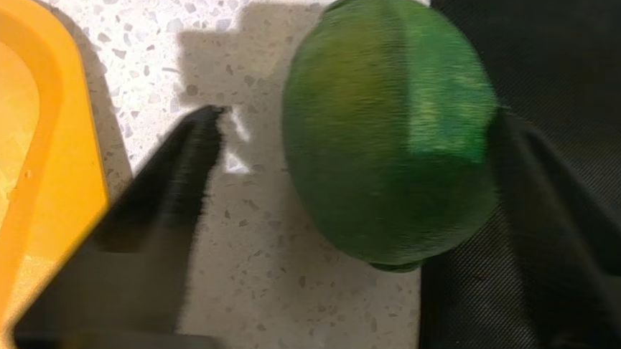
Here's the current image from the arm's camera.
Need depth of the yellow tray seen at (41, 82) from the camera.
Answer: I'd say 13.2 cm.
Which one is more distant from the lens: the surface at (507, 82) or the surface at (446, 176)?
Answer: the surface at (507, 82)
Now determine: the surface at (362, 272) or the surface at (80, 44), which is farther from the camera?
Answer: The surface at (362, 272) is further away.
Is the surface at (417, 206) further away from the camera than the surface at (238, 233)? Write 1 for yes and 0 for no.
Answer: 0
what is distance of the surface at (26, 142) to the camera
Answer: 13.6 cm from the camera.
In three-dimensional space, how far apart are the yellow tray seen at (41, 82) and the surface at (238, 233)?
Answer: 7.4 cm
